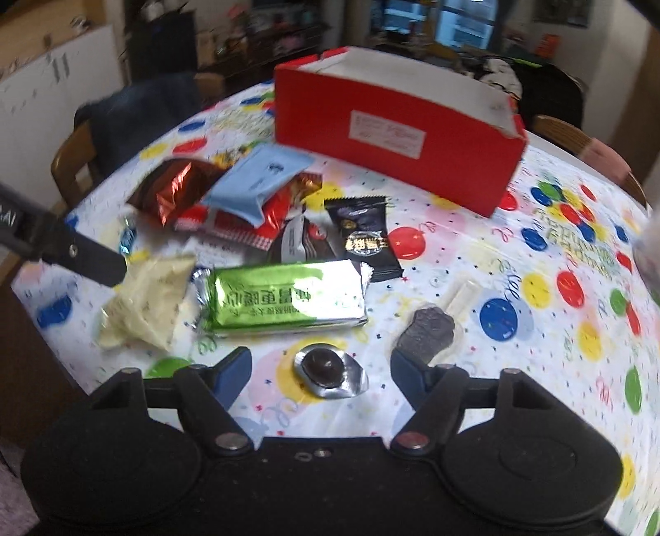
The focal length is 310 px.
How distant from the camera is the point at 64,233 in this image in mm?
99

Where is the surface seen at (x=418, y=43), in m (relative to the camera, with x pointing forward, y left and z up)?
(2.652, -1.094, 2.759)

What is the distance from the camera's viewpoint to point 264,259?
235 mm

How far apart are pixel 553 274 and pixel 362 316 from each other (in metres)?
0.232

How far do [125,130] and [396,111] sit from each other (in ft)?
1.715

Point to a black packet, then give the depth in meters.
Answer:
[363,235], 0.239 meters

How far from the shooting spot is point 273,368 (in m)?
0.198

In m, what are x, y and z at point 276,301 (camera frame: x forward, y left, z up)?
(0.203, 0.031, -0.014)

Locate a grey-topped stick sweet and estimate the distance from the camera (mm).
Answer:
(429, 334), 210 mm

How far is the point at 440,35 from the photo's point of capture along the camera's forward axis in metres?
3.281

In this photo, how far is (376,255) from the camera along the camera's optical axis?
0.238m

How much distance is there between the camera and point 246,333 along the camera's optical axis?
20.1 centimetres

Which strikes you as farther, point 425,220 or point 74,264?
point 425,220

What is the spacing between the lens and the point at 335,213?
25.4 centimetres

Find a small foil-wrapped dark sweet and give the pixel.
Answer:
[326,367]

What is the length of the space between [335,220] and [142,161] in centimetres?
30.0

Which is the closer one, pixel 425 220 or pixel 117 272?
pixel 117 272

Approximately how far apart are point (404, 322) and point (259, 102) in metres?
0.452

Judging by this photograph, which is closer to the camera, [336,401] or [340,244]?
[336,401]

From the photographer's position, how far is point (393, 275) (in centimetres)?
24.4
